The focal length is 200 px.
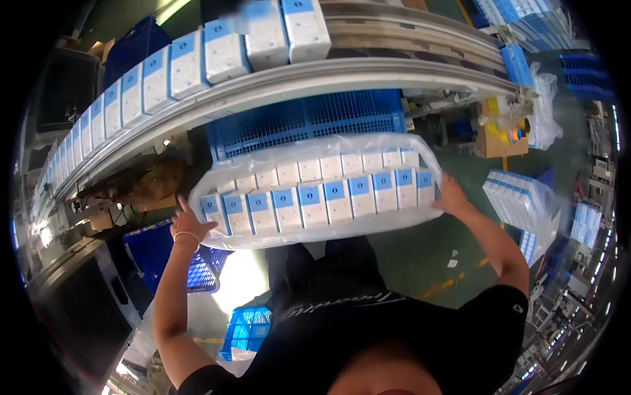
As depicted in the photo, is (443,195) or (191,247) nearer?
(191,247)

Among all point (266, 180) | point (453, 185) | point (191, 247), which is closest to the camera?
point (191, 247)

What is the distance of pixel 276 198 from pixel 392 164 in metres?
0.367

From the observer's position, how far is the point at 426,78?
361 millimetres

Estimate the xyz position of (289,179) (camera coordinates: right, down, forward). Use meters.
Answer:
(-0.097, -0.057, 0.586)

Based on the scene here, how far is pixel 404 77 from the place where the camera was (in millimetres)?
356

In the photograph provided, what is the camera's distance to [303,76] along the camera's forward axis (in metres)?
0.333

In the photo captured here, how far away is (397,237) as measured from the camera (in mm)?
1629

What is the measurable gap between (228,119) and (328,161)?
17.04 inches

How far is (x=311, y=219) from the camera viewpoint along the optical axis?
525mm

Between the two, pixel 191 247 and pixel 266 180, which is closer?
pixel 191 247

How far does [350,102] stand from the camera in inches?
28.10

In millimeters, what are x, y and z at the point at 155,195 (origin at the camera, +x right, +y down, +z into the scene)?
(-827, -18, 745)

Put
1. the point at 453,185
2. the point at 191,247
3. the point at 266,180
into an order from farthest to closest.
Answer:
the point at 266,180, the point at 453,185, the point at 191,247

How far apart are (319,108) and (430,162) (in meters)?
0.451

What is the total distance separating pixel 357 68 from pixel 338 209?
0.342 meters

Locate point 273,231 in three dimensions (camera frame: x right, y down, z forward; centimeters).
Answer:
(-12.8, 8.5, 51.6)

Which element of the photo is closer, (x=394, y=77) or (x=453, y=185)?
(x=394, y=77)

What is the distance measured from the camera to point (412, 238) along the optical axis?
161.7cm

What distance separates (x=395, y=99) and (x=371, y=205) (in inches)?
19.58

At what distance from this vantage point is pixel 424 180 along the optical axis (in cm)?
53.1

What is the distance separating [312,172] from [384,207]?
9.11 inches

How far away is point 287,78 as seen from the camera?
1.078ft
